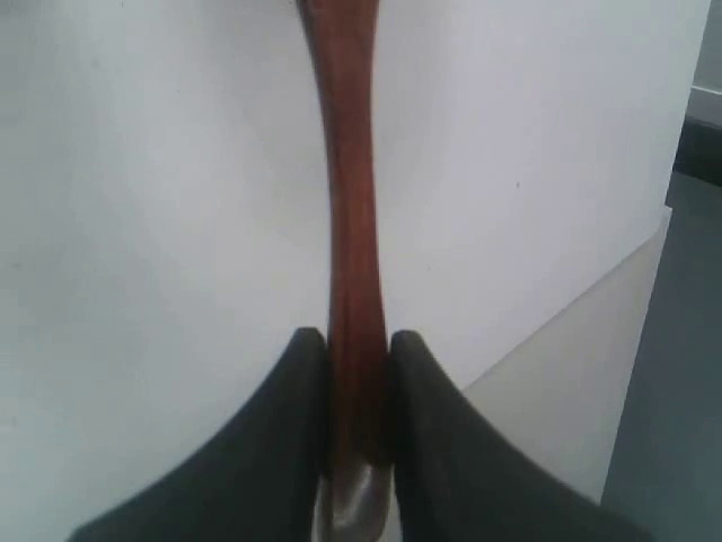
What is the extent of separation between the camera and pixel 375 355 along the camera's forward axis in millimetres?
106

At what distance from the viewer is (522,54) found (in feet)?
1.241

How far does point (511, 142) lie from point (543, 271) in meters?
0.149

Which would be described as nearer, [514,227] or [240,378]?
[240,378]

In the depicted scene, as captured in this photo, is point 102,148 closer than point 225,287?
Yes

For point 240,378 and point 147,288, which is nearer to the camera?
point 147,288

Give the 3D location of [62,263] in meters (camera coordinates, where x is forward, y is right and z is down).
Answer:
(0.241, -0.128, 0.007)

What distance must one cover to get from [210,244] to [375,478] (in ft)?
0.644

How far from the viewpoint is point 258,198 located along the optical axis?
0.952ft

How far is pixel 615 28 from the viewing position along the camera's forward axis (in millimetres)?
434

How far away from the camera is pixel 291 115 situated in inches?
11.17

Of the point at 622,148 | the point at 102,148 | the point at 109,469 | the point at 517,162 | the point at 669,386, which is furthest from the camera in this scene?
the point at 669,386

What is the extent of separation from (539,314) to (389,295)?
0.213 metres

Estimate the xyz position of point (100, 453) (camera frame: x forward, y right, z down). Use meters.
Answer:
(0.288, -0.133, 0.106)

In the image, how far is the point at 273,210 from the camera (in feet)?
0.979

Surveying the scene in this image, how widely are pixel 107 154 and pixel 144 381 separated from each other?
0.395 ft

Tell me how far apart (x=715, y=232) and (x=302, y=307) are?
0.856m

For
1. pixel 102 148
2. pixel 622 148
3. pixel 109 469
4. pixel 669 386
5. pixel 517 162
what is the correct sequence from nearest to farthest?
pixel 102 148 → pixel 109 469 → pixel 517 162 → pixel 622 148 → pixel 669 386

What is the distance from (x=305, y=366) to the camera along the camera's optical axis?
9.9 cm

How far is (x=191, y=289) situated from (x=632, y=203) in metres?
0.464

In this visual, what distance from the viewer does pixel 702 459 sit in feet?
3.335

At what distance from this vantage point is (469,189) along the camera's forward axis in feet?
1.304

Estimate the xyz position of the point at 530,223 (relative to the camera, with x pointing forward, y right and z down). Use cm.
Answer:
(46.3, 14.2, -1.9)
